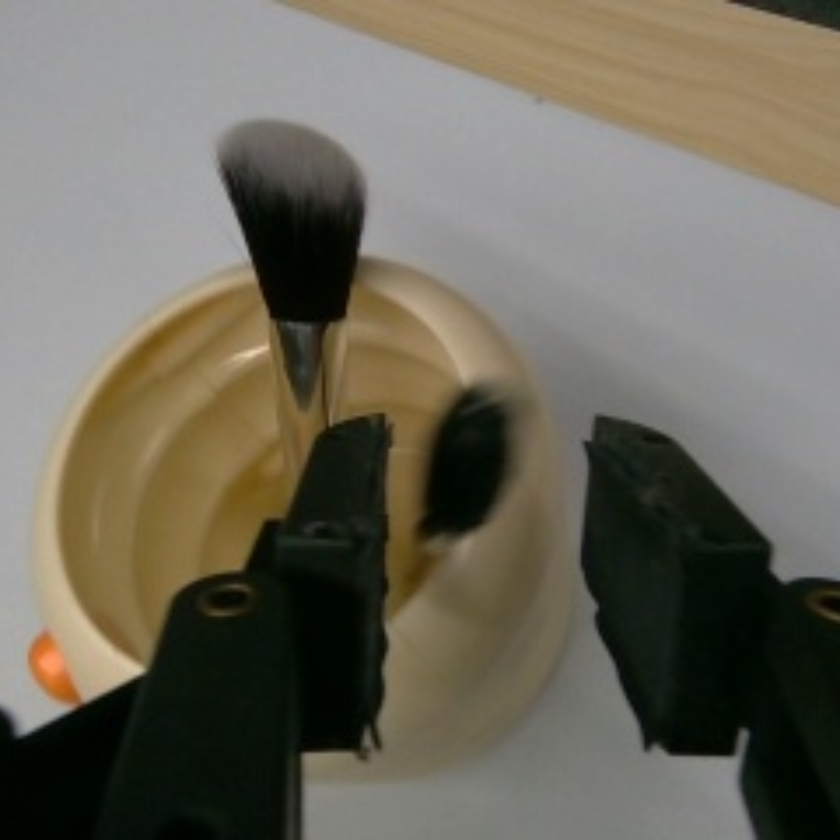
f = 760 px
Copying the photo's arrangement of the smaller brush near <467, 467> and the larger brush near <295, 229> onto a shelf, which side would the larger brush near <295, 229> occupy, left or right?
left
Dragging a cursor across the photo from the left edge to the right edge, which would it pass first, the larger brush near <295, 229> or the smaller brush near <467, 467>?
the larger brush
